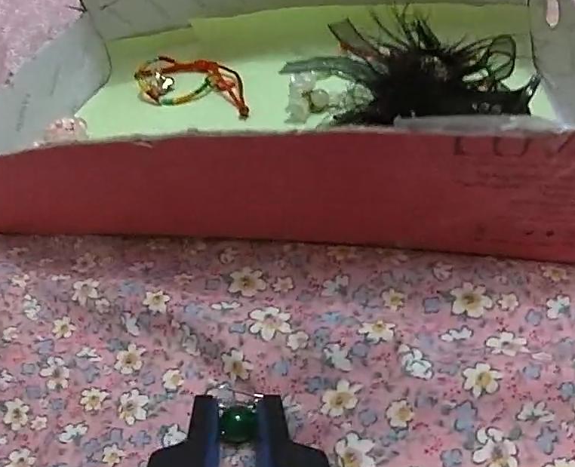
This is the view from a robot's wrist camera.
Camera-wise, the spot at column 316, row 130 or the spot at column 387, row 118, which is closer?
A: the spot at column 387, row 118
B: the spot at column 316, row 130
B
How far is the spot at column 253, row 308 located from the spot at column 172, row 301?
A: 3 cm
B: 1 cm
A
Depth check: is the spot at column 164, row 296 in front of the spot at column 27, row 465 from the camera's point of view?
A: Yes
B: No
B
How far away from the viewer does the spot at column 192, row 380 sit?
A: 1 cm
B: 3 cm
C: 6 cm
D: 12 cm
D
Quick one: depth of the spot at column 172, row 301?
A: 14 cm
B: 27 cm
A
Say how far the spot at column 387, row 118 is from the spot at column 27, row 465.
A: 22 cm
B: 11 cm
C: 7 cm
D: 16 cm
D
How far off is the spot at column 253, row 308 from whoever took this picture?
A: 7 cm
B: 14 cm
B
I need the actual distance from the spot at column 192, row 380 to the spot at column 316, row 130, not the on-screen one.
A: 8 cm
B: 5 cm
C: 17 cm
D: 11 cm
A
